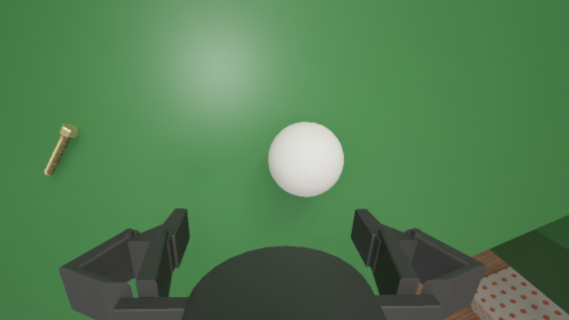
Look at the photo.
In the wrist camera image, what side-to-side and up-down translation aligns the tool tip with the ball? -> Along its own axes, the gripper should go toward the ball by 2 centimetres to the right and 5 centimetres up.
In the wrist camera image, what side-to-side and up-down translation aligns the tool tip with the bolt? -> Along its own axes, the gripper should go toward the bolt by 13 centimetres to the left and 4 centimetres up.
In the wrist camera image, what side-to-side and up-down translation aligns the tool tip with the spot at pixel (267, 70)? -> Along its own axes, the gripper should go toward the spot at pixel (267, 70) by 0 centimetres to the left and 9 centimetres up.
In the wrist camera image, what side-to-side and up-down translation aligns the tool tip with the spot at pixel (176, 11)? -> Along its own axes, the gripper should go toward the spot at pixel (176, 11) by 5 centimetres to the left and 12 centimetres up.
